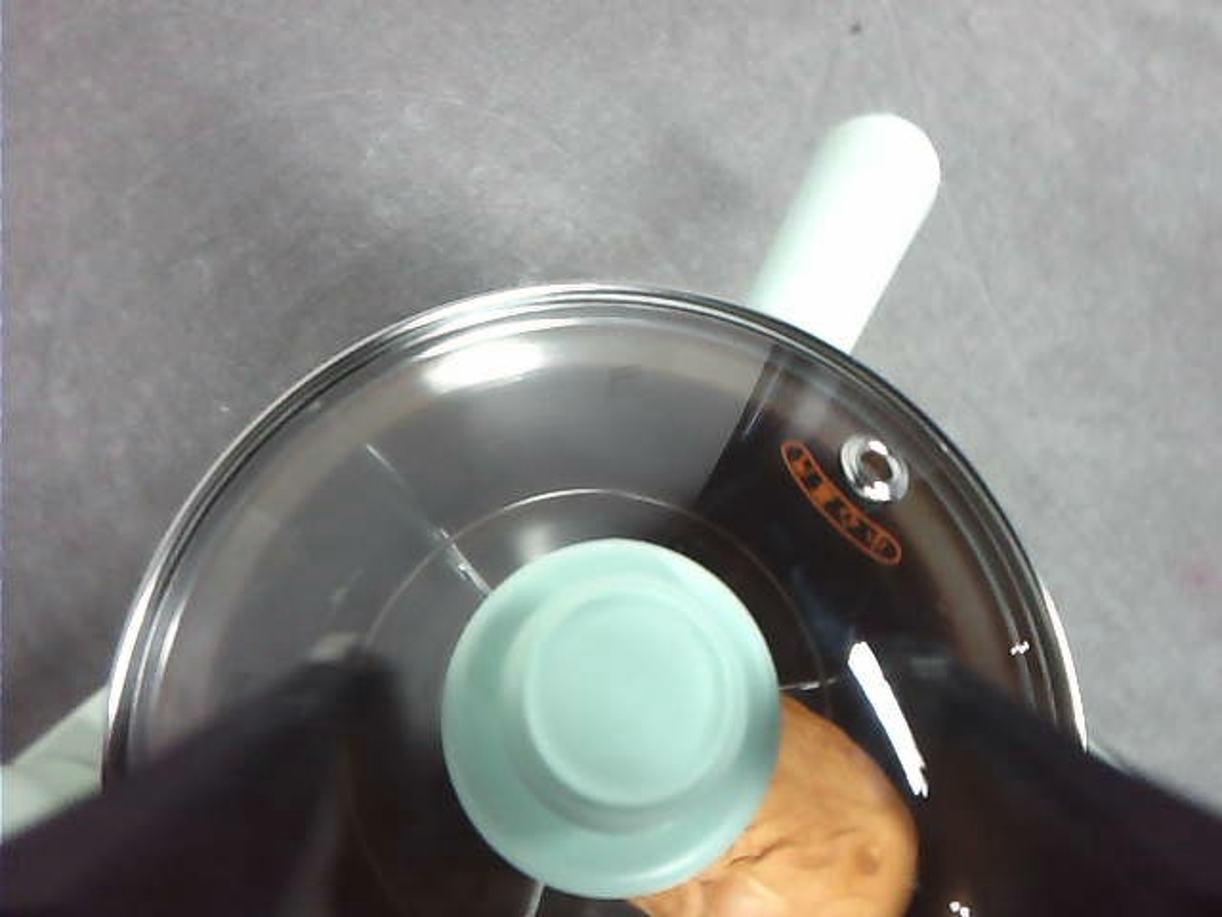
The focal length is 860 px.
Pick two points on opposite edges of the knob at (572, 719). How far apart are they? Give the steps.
Physical size ≈ 4.8 cm
Endpoints: (440, 719), (779, 719)
Size in pixels = 779 - 440 = 339 px
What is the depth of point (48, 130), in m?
0.338
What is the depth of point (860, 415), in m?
0.164
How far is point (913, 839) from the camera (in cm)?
16.0
